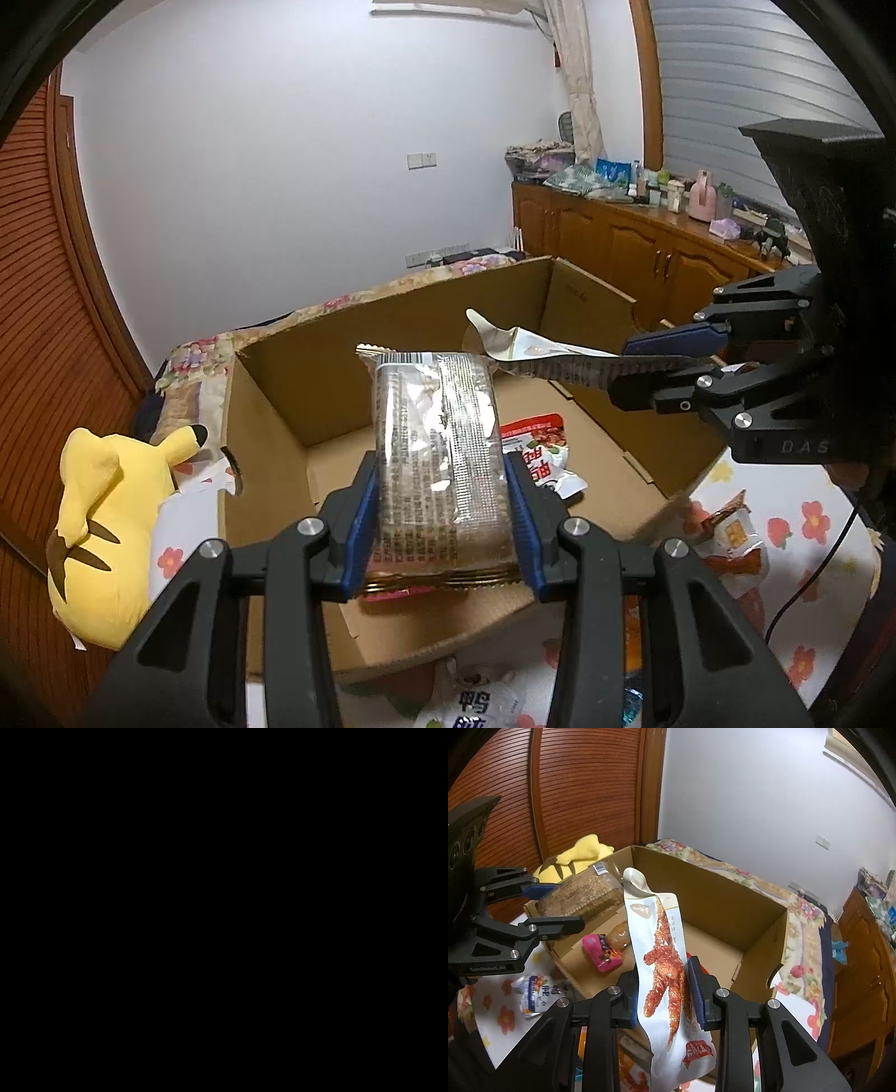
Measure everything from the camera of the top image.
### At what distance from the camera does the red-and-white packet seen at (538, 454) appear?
About 26.8 centimetres.

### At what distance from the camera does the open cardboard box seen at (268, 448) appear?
About 22.4 centimetres.

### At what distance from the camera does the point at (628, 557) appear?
About 6.5 centimetres.

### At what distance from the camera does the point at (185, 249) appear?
About 136.7 centimetres.

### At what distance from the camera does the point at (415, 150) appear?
About 161.0 centimetres.

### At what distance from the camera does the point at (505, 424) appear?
About 29.3 centimetres.

